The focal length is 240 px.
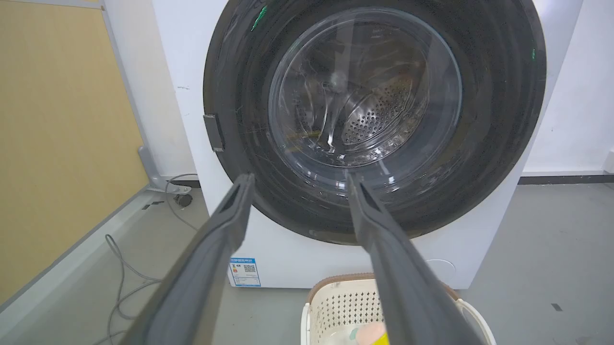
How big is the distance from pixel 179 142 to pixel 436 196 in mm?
992

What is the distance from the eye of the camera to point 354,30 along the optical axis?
339mm

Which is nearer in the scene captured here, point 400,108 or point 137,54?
point 400,108

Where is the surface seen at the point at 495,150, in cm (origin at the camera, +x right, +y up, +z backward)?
(29.1, 2.5, -34.8)

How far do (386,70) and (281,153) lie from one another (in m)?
0.229

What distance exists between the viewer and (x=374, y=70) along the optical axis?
1.245ft

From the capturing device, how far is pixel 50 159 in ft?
2.109

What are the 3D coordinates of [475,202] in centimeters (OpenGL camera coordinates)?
(28.7, -6.0, -38.6)

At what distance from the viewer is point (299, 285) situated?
593 millimetres

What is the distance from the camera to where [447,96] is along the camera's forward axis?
373 mm

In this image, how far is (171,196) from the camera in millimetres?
1071

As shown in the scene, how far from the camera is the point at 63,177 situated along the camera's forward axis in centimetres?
67.9

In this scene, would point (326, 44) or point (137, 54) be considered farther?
point (137, 54)

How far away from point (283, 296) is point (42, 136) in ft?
2.624

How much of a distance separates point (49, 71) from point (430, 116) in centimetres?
98.6

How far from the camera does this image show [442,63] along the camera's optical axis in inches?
13.67

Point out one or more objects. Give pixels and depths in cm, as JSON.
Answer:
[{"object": "door", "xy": [489, 120], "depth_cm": 33.4}]

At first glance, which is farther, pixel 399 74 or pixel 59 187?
pixel 59 187
